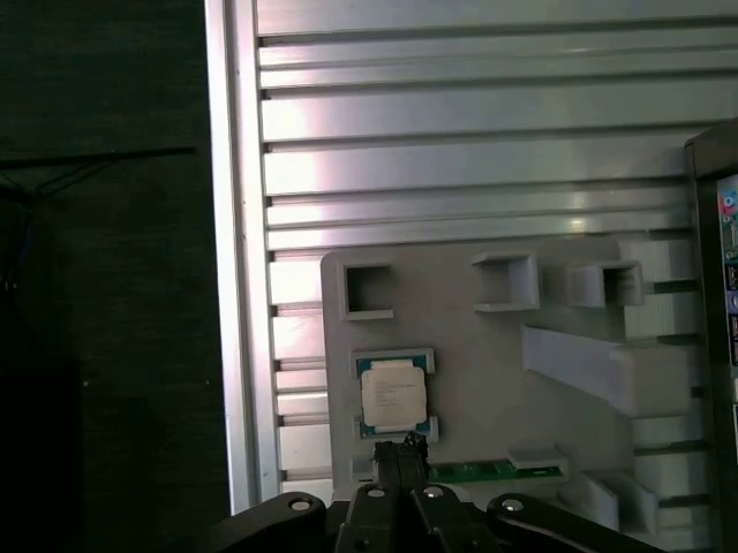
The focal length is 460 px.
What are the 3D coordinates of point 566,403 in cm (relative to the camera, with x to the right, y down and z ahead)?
(14.4, 8.8, 32.9)

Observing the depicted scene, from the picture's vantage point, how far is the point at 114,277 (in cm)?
116.7

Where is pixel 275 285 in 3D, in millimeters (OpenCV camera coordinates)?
(-67, 2, 333)

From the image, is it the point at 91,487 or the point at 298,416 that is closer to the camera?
the point at 298,416

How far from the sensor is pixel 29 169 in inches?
43.26

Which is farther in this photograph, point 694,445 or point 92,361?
point 92,361

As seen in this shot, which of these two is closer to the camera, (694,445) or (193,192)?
(694,445)

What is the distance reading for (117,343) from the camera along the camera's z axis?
1162 mm

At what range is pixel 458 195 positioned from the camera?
33.7cm

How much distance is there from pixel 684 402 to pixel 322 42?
32.1 cm

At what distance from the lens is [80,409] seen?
1157mm

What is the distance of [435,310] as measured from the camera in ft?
1.075

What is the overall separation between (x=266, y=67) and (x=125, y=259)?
3.286 feet

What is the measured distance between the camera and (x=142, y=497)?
1.153m

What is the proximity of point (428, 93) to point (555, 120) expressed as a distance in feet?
0.316

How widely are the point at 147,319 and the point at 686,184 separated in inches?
45.83

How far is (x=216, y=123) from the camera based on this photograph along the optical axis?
1.092ft

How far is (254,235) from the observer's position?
0.333m

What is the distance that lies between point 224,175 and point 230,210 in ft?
0.084

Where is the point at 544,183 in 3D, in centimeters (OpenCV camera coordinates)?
(13.1, -7.4, 33.8)

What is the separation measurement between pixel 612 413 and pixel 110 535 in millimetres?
1295
